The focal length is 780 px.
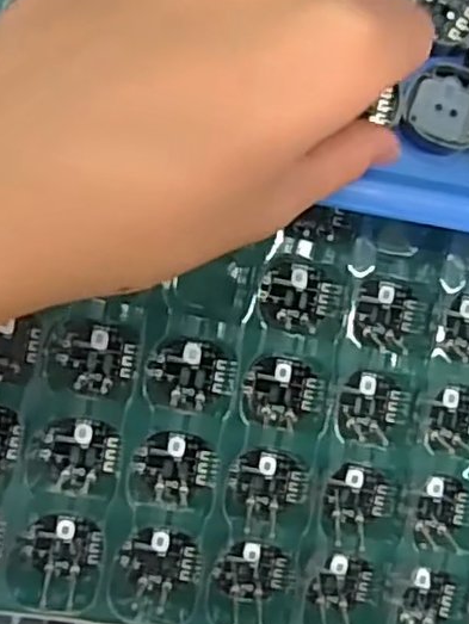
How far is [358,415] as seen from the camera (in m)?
0.27

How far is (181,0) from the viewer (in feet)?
0.48

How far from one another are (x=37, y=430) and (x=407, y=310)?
13.4cm

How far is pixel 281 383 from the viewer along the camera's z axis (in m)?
0.27

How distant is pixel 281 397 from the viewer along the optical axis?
27.1cm

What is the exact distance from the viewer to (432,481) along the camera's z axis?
272 mm

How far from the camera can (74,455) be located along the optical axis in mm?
269

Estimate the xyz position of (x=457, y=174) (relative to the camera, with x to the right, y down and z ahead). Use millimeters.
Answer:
(72, -44, 245)

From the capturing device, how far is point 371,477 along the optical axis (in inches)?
10.56

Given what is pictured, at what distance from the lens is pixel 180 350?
27.0 centimetres

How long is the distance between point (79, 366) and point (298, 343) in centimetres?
7.5

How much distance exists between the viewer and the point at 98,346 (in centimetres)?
26.8

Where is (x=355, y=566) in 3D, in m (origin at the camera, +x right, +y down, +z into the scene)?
(0.042, 0.088, 0.269)

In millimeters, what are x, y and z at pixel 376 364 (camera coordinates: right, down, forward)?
(48, 18, 259)

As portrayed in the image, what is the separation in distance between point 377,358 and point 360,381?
0.049 ft
